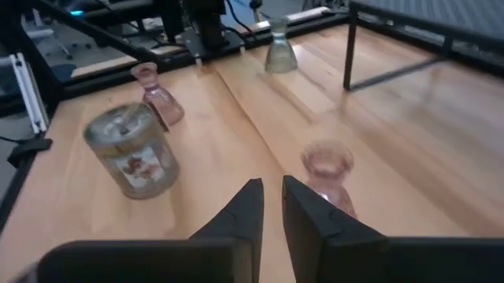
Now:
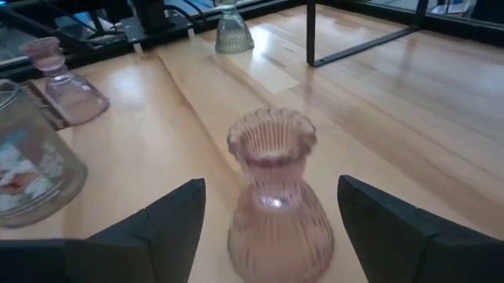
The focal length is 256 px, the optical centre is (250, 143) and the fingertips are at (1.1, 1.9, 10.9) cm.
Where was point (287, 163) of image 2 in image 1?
[334, 174]
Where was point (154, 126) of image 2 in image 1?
[222, 133]
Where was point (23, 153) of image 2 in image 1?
[154, 152]
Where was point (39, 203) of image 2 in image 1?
[157, 185]
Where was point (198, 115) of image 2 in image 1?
[256, 127]
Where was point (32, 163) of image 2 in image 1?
[157, 159]
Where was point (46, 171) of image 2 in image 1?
[163, 164]
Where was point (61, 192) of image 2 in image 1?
[168, 178]
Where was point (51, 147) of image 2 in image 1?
[165, 148]
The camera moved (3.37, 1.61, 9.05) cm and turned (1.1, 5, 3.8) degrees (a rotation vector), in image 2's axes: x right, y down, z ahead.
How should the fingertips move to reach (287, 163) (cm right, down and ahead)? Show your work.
Match in image 1: (334, 174)
Lens distortion: small
With the camera's turn undone = (334, 174) rotated by (-1.1, -5, -3.8) degrees = (312, 173)
Shift in x = 312 - 287 = 25 px
Pixels from centre = 312 - 250 = 62 px
Depth = (focal length * move right - pixels from centre * move ahead) / shift = (256 * 3.37 - 62 * 9.05) / 25 = (862.72 - 561.1) / 25 = 301.62 / 25 = 12.1 cm
Right of the camera = (x - centre x) * depth / focal length = (287 - 250) * 12.1 / 256 = 1.7 cm
Down from the camera = (y - centre y) * depth / focal length = (163 - 143) * 12.1 / 256 = 0.9 cm
Offset = (right, down, depth) - fingertips = (1.7, 0.9, 12.1) - (1.1, 1.9, 10.9) = (0.6, -1.0, 1.2) cm
Would the fingertips close on that exact spot? maybe
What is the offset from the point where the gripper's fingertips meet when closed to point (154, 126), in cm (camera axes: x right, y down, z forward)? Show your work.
Match in image 1: (222, 133)
Lens distortion: small
With the camera's turn undone = (222, 133) rotated by (-1.1, -5, -3.8) degrees = (199, 140)
Shift in x = 199 - 154 = 45 px
Pixels from centre = 199 - 250 = -51 px
Depth = (focal length * move right - pixels from centre * move ahead) / shift = (256 * 3.37 - (-51) * 9.05) / 45 = (862.72 - (-461.55)) / 45 = 1324.27 / 45 = 29.4 cm
Right of the camera = (x - centre x) * depth / focal length = (154 - 250) * 29.4 / 256 = -11.0 cm
Down from the camera = (y - centre y) * depth / focal length = (126 - 143) * 29.4 / 256 = -2.0 cm
Offset = (right, down, depth) - fingertips = (-11.0, -2.0, 29.4) - (1.1, 1.9, 10.9) = (-12.1, -3.9, 18.5) cm
Would the fingertips close on that exact spot? no
